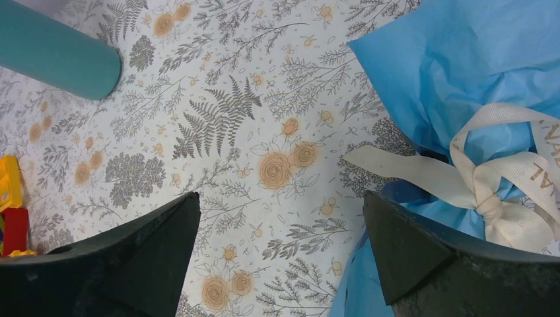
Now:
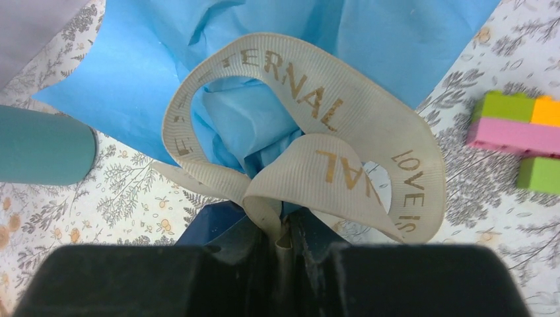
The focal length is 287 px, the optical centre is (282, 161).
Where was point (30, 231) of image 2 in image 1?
[57, 132]
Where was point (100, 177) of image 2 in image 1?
[118, 99]
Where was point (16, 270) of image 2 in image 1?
[41, 161]
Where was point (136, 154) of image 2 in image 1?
[150, 86]
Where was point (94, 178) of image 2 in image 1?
[113, 99]
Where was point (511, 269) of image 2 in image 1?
hidden
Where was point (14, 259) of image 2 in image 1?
[41, 152]
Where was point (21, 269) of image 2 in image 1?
[44, 161]
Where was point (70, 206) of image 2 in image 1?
[91, 118]
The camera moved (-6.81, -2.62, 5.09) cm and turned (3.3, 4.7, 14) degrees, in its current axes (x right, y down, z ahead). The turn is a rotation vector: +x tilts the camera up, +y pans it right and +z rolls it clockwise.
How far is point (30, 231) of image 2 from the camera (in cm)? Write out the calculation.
Same point in image 1: (57, 132)
Lens distortion: small
With the camera's turn undone = (57, 132) rotated by (-3.3, -4.7, -14) degrees = (18, 209)
Disparity in y = 209 - 231 = -22 px
Pixels from centre = 209 - 161 = 48 px
Depth = (focal length * move down - pixels from centre * move ahead) / disparity = (287 * (-2.62) - 48 * 5.09) / (-22) = (-751.94 - 244.32) / (-22) = -996.26 / (-22) = 45.3 cm
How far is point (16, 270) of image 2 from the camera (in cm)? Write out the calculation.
Same point in image 1: (41, 161)
Lens distortion: small
With the camera's turn undone = (41, 161) rotated by (-3.3, -4.7, -14) degrees = (6, 244)
Disparity in y = 244 - 270 = -26 px
Pixels from centre = 244 - 161 = 83 px
Depth = (focal length * move down - pixels from centre * move ahead) / disparity = (287 * (-2.62) - 83 * 5.09) / (-26) = (-751.94 - 422.47) / (-26) = -1174.41 / (-26) = 45.2 cm
